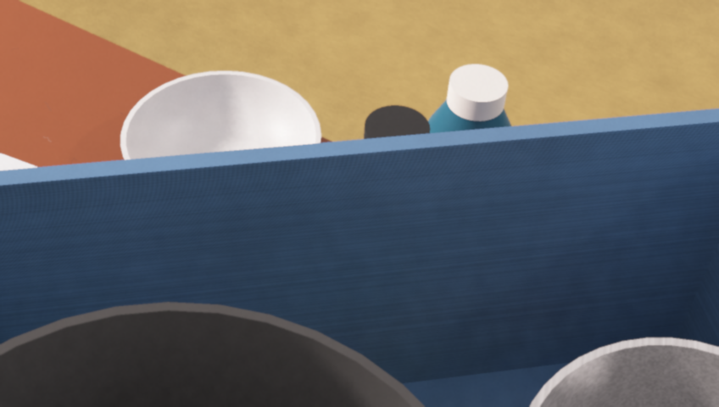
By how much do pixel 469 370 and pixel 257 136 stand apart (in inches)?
8.34

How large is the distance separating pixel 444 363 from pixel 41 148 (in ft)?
0.96

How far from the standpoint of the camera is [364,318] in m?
0.50

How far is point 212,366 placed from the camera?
0.33 m

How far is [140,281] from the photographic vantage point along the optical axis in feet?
1.48

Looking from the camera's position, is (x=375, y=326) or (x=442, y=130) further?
(x=442, y=130)

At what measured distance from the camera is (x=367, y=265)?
1.544 feet

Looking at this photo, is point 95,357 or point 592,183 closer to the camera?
point 95,357

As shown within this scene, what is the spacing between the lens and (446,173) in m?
0.44

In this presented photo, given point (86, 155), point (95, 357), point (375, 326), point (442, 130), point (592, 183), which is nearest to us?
point (95, 357)

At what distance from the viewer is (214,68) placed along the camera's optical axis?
1736 mm

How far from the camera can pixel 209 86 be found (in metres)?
0.66

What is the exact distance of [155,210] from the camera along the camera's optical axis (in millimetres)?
422

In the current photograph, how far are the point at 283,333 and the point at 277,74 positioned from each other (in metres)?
1.45

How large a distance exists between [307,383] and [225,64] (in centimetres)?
146.7

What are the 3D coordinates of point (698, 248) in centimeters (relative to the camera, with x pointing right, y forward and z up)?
(16.2, 50.5, -2.1)

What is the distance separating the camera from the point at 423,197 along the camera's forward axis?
0.45 meters

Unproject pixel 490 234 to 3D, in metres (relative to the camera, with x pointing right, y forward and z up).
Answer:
(0.058, 0.470, -0.014)

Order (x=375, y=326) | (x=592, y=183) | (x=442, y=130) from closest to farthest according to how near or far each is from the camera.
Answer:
(x=592, y=183) < (x=375, y=326) < (x=442, y=130)

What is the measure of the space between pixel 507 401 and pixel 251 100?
254 millimetres

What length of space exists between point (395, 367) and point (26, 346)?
269mm

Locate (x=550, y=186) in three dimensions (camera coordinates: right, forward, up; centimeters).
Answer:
(8.2, 45.4, 0.7)

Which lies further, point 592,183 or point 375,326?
point 375,326
